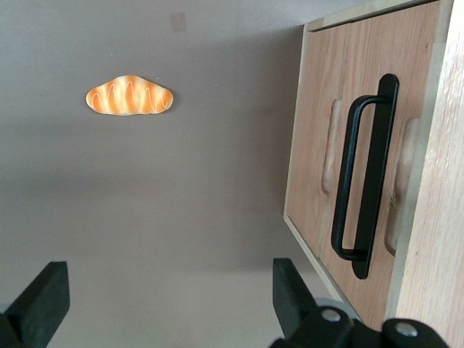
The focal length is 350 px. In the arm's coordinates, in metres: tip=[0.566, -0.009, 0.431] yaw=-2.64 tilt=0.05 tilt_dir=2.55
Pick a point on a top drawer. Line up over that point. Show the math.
Top drawer: pixel (421, 97)
Where the gripper would land: (179, 115)
Error right in the image ~ 0.198 m
Error up in the image ~ 0.057 m
Image right, in the arm's axes = (cos(yaw), sin(yaw)) = (cos(-2.64), sin(-2.64)) = (-0.877, -0.481)
Image up, in the arm's axes = (-sin(yaw), cos(yaw)) = (0.481, -0.877)
Move = error right * image right + error up * image up = 0.198 * (-0.877, -0.481) + 0.057 * (0.481, -0.877) = (-0.146, -0.145) m
Target = tip + move = (0.566, -0.009) + (-0.146, -0.145) = (0.420, -0.154) m
Length of the move = sqrt((-0.146)**2 + (-0.145)**2) = 0.206 m
Lined up to begin with (within 0.02 m)? 0.206 >= 0.02, so no
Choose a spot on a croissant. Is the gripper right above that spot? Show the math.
Croissant: pixel (129, 95)
Where the gripper would land: (179, 115)
Error right in the image ~ -0.076 m
Error up in the image ~ 0.036 m
Image right, in the arm's axes = (cos(yaw), sin(yaw)) = (cos(-2.64), sin(-2.64)) = (-0.877, -0.481)
Image up, in the arm's axes = (-sin(yaw), cos(yaw)) = (0.481, -0.877)
Move = error right * image right + error up * image up = -0.076 * (-0.877, -0.481) + 0.036 * (0.481, -0.877) = (0.084, 0.005) m
Target = tip + move = (0.566, -0.009) + (0.084, 0.005) = (0.650, -0.004) m
Length of the move = sqrt(0.084**2 + 0.005**2) = 0.084 m
Lined up (within 0.02 m)? 0.084 >= 0.02, so no
